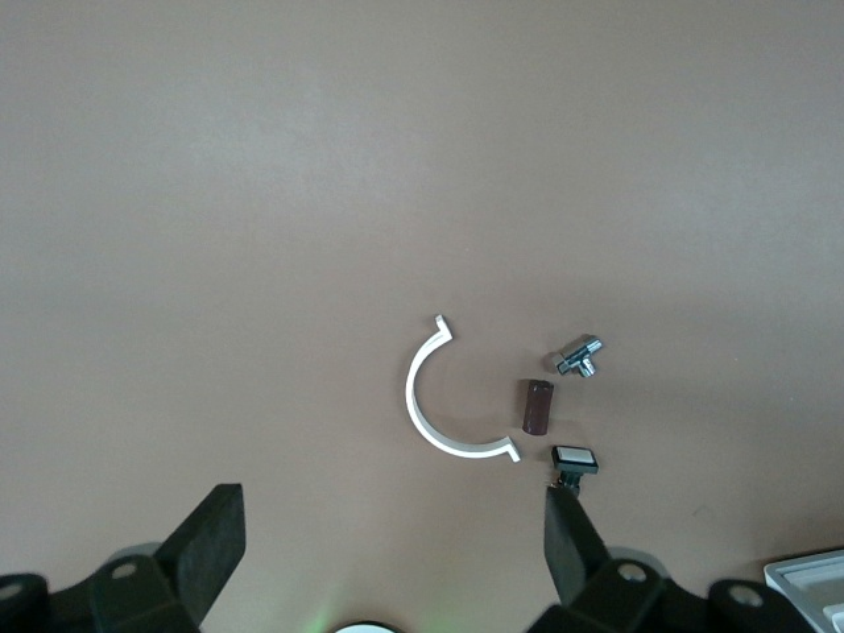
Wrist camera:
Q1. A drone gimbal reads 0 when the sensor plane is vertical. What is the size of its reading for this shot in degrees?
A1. 78

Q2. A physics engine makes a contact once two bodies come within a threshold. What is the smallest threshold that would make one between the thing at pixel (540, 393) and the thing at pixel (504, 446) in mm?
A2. 20

